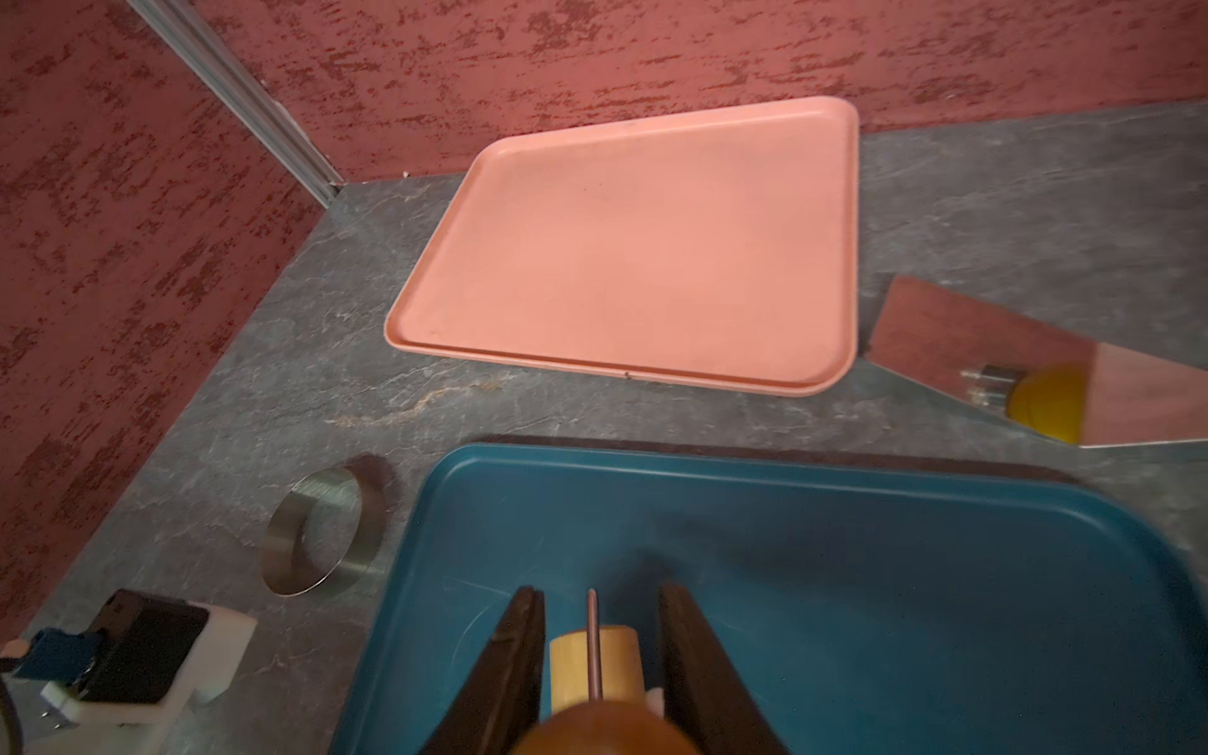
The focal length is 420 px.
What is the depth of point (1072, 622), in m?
0.177
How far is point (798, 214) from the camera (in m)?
0.322
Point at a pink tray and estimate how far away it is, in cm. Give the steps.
Pixel: (648, 247)
Opposite edges: (428, 242), (856, 247)
Size in pixels = √((856 − 428)² + (247 − 242)²) = 428 px
True size ≈ 38.3 cm
Depth = focal length × true size / size in pixels = 420 × 38.3 / 428 = 37.6 cm
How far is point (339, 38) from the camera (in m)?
0.444
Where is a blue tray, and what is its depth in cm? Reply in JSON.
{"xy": [933, 615], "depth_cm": 19.1}
